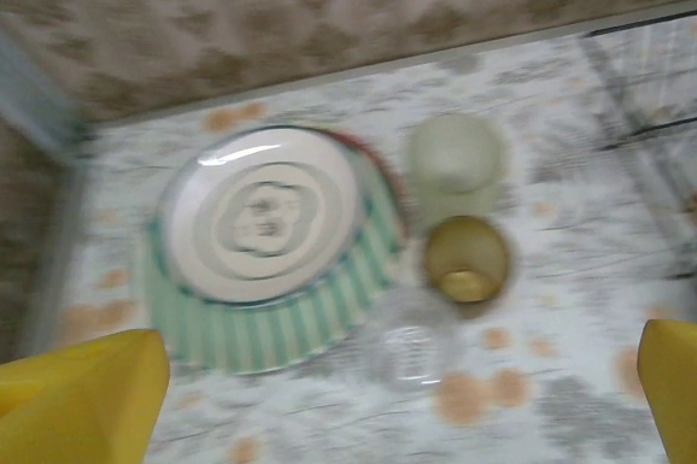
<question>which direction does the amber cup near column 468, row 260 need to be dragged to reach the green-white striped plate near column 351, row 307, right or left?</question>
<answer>Left.</answer>
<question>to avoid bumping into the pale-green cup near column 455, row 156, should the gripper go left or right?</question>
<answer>Left.</answer>
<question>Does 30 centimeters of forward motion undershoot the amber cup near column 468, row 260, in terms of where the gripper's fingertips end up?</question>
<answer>No.</answer>
